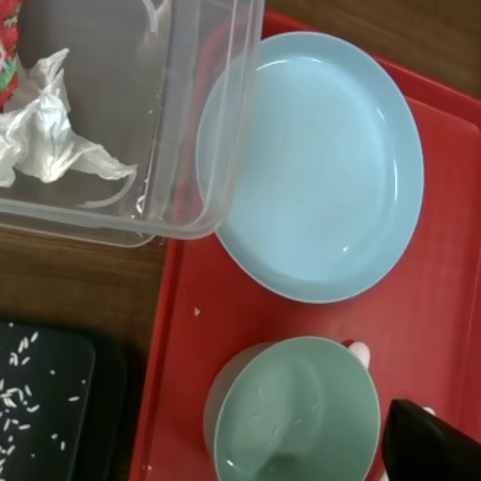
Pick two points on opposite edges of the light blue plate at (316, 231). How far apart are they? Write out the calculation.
Actual size ≈ 18.2 cm
Edge pixels: (301, 299), (358, 49)
Size in the image = √((358 - 301)² + (299 - 49)²) = 256 px
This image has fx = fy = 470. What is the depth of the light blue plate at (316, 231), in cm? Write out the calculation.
Distance = focal length × actual size / size in the image = 470 × 18.2 / 256 = 33.4 cm
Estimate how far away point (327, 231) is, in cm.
34.6
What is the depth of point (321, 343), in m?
0.302
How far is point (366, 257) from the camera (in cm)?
35.5
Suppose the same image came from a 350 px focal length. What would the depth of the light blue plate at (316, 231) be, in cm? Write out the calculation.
Distance = focal length × actual size / size in the image = 350 × 18.2 / 256 = 24.9 cm
